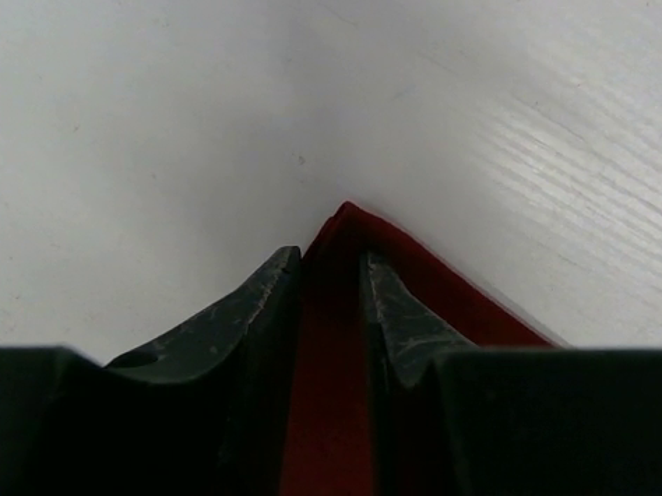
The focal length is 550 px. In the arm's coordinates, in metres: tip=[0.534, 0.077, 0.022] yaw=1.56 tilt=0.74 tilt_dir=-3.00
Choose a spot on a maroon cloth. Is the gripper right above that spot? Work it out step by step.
Maroon cloth: at (326, 471)
Going straight down, the gripper lands at: (331, 258)
Error right in the picture ≈ -0.002 m
Error up in the picture ≈ -0.067 m
Picture right, in the arm's axes = (cos(yaw), sin(yaw)) = (cos(1.56), sin(1.56)) = (0.011, 1.000)
Picture up, in the arm's axes = (-sin(yaw), cos(yaw)) = (-1.000, 0.011)
Move = error right × picture right + error up × picture up = -0.002 × (0.011, 1.000) + (-0.067) × (-1.000, 0.011) = (0.067, -0.003) m
Goal = tip + move = (0.534, 0.077) + (0.067, -0.003) = (0.601, 0.074) m
Length of the move = √(0.067² + (-0.003)²) = 0.067 m
Lined up (within 0.02 m)? 0.067 ≥ 0.02, so no
